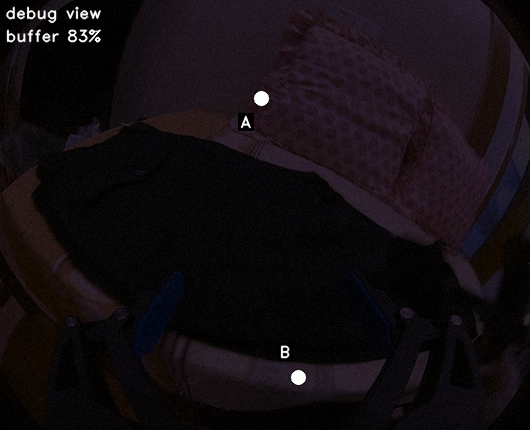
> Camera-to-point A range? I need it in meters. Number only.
0.496
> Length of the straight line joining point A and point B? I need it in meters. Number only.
0.588
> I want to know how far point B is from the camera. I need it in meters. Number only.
0.102
